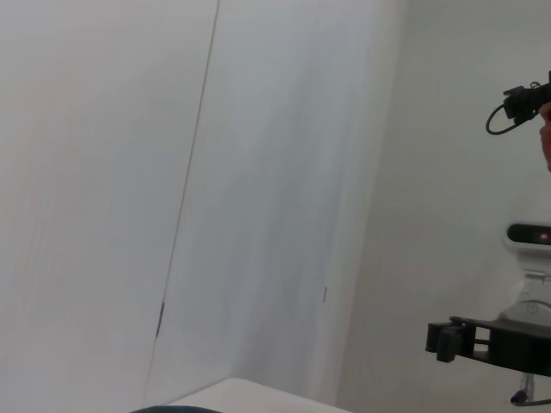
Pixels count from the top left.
- Is the spot at pixel (365, 270) less than 80 cm from the camera?
- no
- please estimate depth for the spot at pixel (16, 36)
(in centimetres) Roughly is fine.
- 42 cm
- Relative to the camera, is the spot at pixel (75, 88) nearer than the spot at pixel (454, 275)?
- yes
